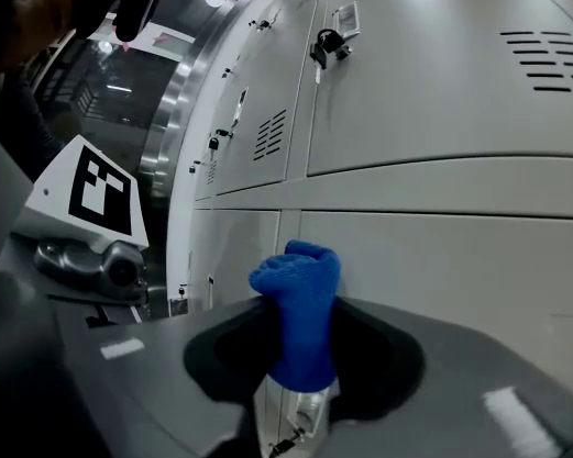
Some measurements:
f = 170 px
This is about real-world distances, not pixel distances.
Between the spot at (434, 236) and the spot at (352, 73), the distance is 15.9 cm.
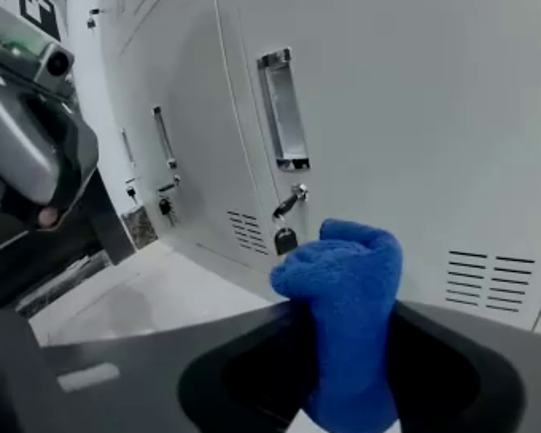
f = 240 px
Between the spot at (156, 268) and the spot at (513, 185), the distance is 73.1 cm.
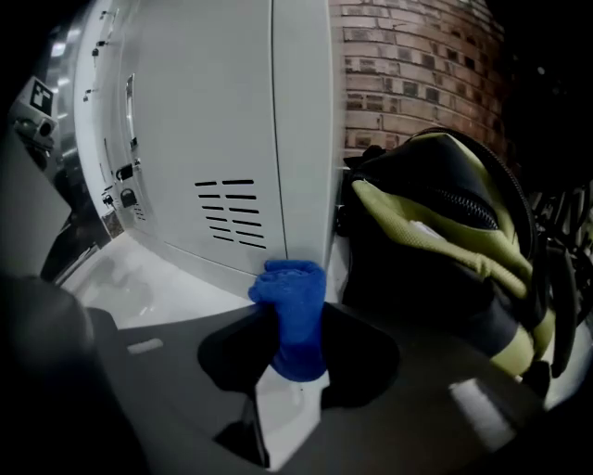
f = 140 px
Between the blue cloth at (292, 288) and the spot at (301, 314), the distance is 1.8 cm.
